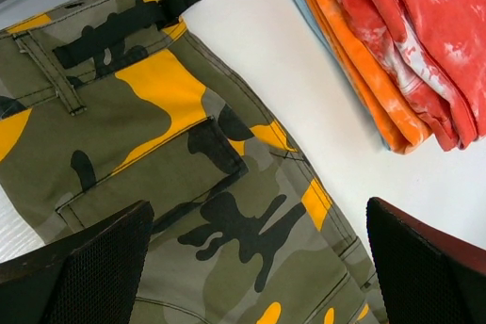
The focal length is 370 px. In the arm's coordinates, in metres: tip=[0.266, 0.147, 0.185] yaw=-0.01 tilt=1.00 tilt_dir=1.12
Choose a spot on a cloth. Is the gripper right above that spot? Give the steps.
Cloth: at (259, 279)
Going straight down, the gripper lands at: (149, 184)
Error right in the image ≈ 0.099 m
Error up in the image ≈ -0.090 m
Image right, in the arm's axes = (cos(yaw), sin(yaw)) = (cos(-0.01), sin(-0.01)) = (1.000, -0.010)
Image up, in the arm's axes = (-sin(yaw), cos(yaw)) = (0.010, 1.000)
Move = error right · image right + error up · image up = 0.099 · (1.000, -0.010) + (-0.090) · (0.010, 1.000) = (0.098, -0.091) m
Goal = tip + move = (0.266, 0.147) + (0.098, -0.091) = (0.364, 0.056) m
Length of the move = √(0.098² + (-0.091)²) = 0.134 m
Lined up (within 0.02 m)? 0.134 ≥ 0.02, so no
